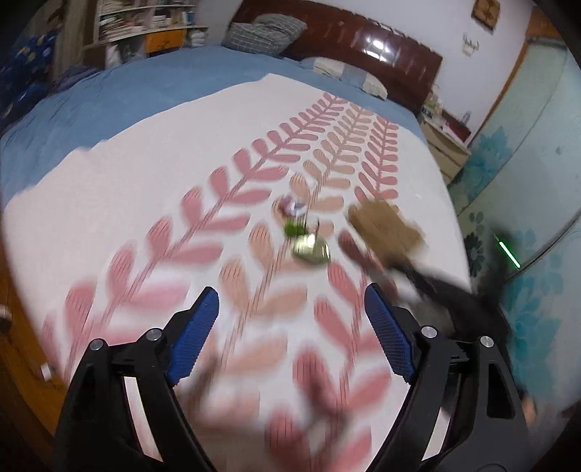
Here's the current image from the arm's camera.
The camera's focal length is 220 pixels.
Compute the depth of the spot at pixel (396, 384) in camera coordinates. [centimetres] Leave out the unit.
17.4

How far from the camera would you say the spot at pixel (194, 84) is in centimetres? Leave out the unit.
60.7

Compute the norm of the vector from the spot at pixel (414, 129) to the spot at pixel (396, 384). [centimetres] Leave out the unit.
126.1

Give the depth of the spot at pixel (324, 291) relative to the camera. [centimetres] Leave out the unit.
25.6

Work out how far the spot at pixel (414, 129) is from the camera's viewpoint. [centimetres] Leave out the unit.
100.6

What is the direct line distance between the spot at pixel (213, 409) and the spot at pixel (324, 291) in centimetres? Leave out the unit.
17.8

